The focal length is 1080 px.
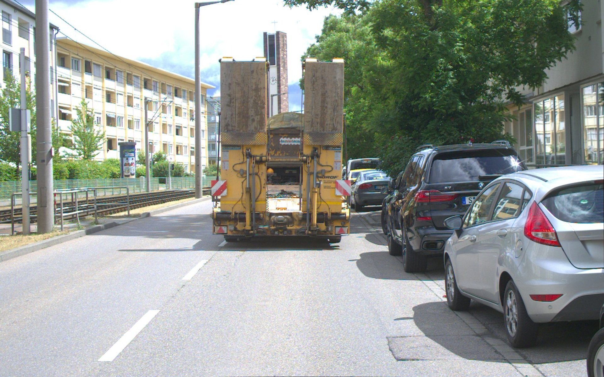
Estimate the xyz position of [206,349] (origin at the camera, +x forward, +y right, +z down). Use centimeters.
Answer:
(909, -79, 138)

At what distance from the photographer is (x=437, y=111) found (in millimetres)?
29362

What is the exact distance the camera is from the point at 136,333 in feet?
32.7

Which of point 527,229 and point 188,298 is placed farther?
point 188,298

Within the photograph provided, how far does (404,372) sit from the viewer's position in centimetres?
817

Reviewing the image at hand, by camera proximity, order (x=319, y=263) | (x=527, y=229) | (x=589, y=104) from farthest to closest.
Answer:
(x=589, y=104) → (x=319, y=263) → (x=527, y=229)

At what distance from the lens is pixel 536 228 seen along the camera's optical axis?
8658 millimetres

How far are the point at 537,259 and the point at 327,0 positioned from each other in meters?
23.2

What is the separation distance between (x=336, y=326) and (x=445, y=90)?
59.2 ft

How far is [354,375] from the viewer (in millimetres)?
8143

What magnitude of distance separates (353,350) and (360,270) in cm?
689

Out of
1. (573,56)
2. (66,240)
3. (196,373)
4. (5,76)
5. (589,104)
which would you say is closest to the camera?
(196,373)

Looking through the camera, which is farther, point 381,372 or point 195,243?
point 195,243

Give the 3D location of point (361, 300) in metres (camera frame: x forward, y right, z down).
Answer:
(12.37, 0.71, 1.33)

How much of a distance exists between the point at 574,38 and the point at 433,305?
18.0 m

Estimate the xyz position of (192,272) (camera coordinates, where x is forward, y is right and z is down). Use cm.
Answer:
(1552, -155, 126)

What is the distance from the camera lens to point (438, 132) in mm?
28522

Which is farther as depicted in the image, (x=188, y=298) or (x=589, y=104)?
(x=589, y=104)

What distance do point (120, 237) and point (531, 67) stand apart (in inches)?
473

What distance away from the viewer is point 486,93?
2947cm

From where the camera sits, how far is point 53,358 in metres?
8.65

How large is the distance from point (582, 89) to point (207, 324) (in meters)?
22.6

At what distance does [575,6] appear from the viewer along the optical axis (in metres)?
28.9
